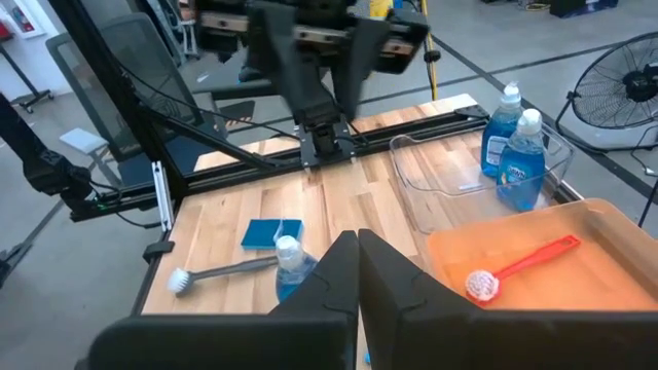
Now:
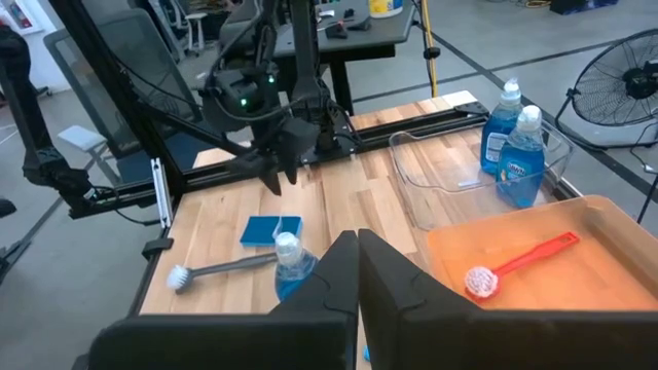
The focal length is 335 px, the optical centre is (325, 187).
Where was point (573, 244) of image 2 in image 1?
[574, 247]
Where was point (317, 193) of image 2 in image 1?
[317, 196]
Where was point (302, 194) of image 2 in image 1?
[303, 198]
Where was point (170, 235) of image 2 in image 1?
[170, 239]
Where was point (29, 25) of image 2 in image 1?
[31, 28]
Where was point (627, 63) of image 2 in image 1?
[627, 66]
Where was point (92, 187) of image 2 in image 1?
[93, 190]
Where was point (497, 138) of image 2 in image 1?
[497, 141]
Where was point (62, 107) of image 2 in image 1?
[63, 110]
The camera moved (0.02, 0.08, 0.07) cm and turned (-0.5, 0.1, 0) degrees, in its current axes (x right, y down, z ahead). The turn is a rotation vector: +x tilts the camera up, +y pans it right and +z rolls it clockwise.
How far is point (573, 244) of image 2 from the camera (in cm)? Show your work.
Match in image 1: (574, 247)
Lens distortion: small
Without the rotation = (574, 247) rotated by (0.5, -0.1, 0) degrees = (573, 244)
Disparity in x = 573 - 573 = 0 px, too small to triangulate
Estimated depth ≈ 48.4 cm
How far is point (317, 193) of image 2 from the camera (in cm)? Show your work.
Match in image 1: (317, 196)
Lens distortion: small
Without the rotation = (317, 196) rotated by (0.5, -0.1, 0) degrees = (316, 193)
Disparity in x = 316 - 317 = -1 px, too small to triangulate
Estimated depth ≈ 69.4 cm
